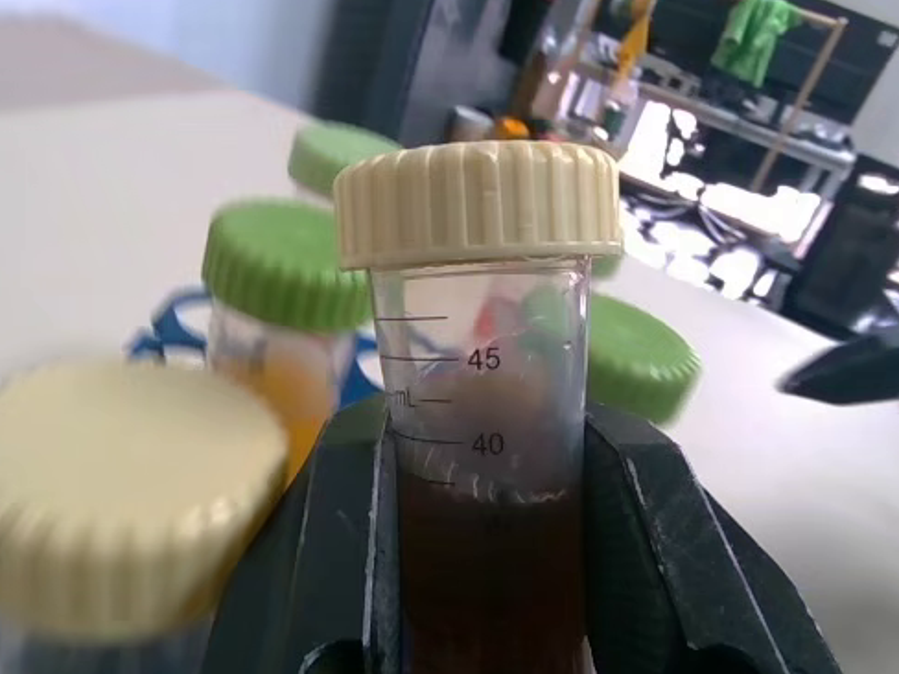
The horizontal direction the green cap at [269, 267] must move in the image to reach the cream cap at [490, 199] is right.
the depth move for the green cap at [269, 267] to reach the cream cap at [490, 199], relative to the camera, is closer
